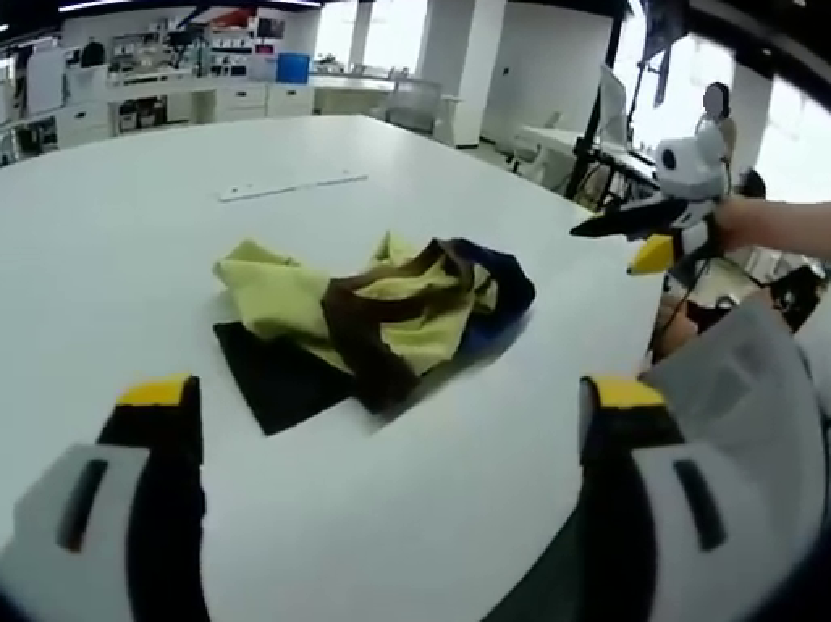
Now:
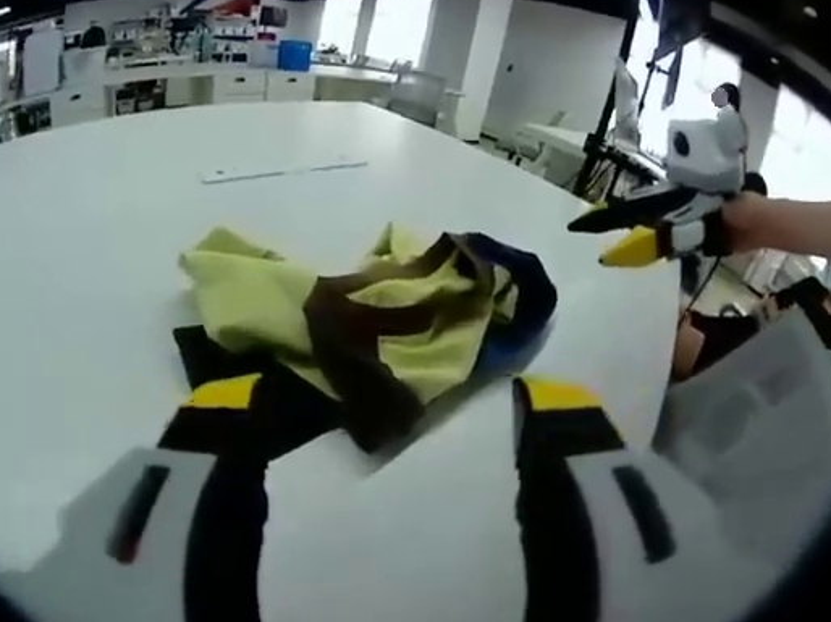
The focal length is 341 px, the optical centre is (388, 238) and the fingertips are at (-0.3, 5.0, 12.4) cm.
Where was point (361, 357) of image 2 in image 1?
[367, 339]
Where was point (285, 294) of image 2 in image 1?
[304, 293]
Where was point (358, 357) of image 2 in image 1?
[364, 339]
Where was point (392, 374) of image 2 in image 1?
[391, 351]
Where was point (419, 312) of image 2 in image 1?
[412, 304]
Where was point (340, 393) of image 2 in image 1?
[352, 368]
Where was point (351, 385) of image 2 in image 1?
[360, 361]
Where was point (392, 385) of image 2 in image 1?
[391, 360]
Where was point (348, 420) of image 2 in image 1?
[357, 390]
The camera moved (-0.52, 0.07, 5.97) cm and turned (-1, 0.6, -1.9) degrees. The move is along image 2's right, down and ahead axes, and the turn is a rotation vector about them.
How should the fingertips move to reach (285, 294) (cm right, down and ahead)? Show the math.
In image 1: (304, 293)
Lens distortion: too large to triangulate
Depth by eye ≈ 23.0 cm
Right of the camera ≈ -7.2 cm
Down from the camera ≈ 4.0 cm
From the fingertips = (right, down, depth) - fingertips = (-7.2, 4.0, 23.0) - (-0.3, 5.0, 12.4) = (-6.9, -1.0, 10.6) cm
Is that point where the fingertips would close? no
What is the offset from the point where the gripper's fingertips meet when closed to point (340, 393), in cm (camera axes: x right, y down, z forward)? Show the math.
In image 1: (352, 368)
Lens distortion: too large to triangulate
Depth by eye ≈ 18.5 cm
Right of the camera ≈ -2.8 cm
Down from the camera ≈ 9.2 cm
From the fingertips = (right, down, depth) - fingertips = (-2.8, 9.2, 18.5) - (-0.3, 5.0, 12.4) = (-2.5, 4.2, 6.1) cm
Is that point where the fingertips would close? no
